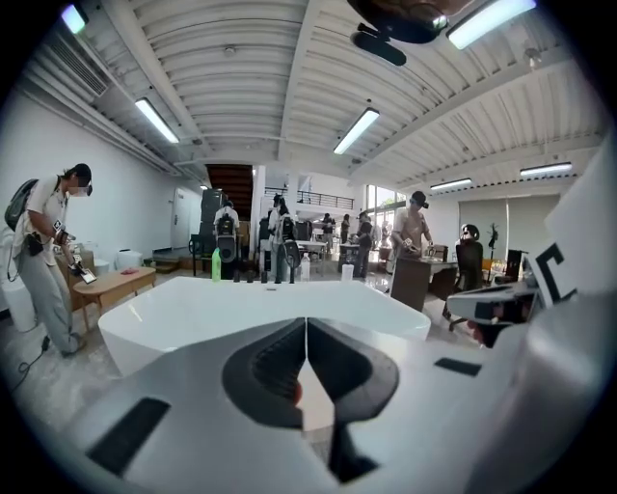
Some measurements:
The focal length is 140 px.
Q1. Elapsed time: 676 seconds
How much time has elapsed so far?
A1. 676 seconds have elapsed.

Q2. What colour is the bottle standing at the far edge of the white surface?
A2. Bright green

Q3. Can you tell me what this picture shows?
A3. A gripper with dark fingertips faces a glossy white basin-like surface in a bright, high-ceilinged room where several people, some wearing headsets, stand around tables.

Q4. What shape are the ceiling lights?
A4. They are long, narrow rectangles.

Q5. I'd like to know the distance between the bathtub at x=193, y=309 and the point at x=344, y=186. Measure in feet.
A5. 23.2 feet or so.

